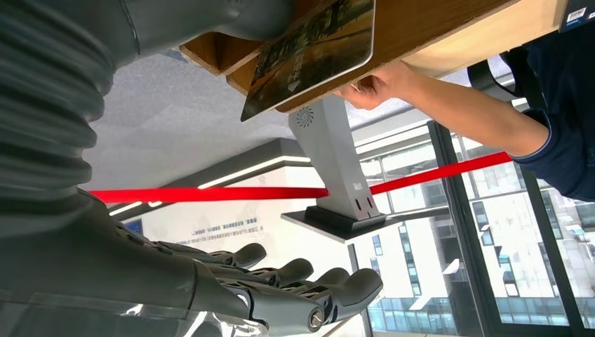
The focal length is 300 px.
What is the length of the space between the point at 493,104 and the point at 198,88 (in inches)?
69.93

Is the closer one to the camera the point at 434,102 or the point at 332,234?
the point at 434,102

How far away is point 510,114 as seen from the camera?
1.612 feet

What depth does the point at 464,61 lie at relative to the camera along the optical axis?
0.471 m

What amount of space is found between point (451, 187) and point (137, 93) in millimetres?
2539

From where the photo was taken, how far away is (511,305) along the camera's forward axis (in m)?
2.546

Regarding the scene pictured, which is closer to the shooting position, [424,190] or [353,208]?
[353,208]

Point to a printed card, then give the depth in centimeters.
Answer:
(309, 53), 10.1 centimeters

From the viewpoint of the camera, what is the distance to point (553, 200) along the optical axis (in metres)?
2.477

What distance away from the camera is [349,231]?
40.88 inches

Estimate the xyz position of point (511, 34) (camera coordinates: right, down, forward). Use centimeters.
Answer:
(29.5, -18.9, 41.1)

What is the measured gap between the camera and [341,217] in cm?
111.5

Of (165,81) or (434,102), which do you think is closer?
(434,102)

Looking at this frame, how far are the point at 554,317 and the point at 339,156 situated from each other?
8.313ft

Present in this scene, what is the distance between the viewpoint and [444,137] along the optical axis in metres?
3.060

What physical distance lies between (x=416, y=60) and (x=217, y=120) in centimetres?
213.2

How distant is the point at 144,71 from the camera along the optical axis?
1688 millimetres

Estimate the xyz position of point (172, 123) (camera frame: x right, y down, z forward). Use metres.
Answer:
(-0.975, -0.384, 2.359)
